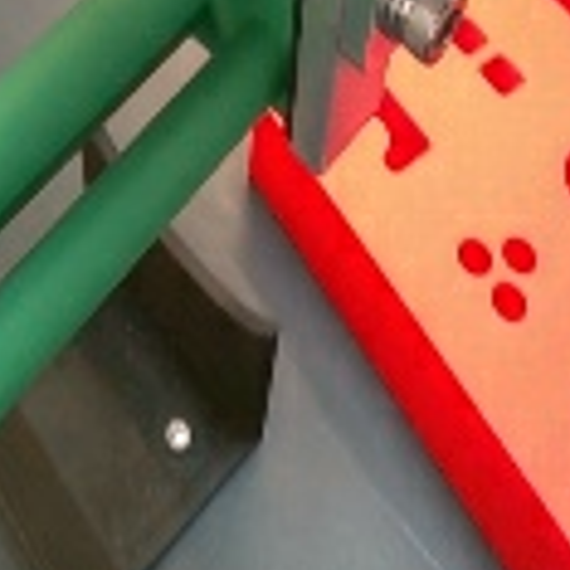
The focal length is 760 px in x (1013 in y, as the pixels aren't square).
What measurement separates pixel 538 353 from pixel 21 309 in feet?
0.840

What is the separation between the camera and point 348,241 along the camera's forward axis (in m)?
0.346

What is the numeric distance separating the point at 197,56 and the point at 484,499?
0.239 metres

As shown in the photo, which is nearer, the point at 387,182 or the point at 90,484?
the point at 90,484

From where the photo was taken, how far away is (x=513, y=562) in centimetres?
32.9

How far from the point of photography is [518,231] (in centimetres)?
34.8

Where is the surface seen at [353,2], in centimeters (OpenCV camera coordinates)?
(1.0, -3.1, 11.0)

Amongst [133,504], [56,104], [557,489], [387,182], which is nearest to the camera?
[56,104]

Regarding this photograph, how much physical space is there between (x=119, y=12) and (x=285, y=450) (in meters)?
0.247

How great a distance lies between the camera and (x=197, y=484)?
12.93 inches

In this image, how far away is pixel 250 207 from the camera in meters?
0.399

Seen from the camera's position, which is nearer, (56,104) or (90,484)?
(56,104)

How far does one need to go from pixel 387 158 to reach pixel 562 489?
0.140 m

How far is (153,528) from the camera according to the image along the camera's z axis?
0.319 metres

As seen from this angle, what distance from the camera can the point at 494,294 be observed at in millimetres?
341

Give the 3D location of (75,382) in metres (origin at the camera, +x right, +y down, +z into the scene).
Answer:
(-0.094, 0.033, 0.340)

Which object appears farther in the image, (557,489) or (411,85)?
(411,85)

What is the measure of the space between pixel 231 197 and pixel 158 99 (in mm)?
64

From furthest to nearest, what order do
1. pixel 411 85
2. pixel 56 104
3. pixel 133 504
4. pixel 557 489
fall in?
pixel 411 85 → pixel 133 504 → pixel 557 489 → pixel 56 104

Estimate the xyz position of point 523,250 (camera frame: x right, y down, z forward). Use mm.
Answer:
(105, -12, 349)

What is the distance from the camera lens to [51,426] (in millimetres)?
330

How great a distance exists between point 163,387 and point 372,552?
0.340ft

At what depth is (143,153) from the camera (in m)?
0.122
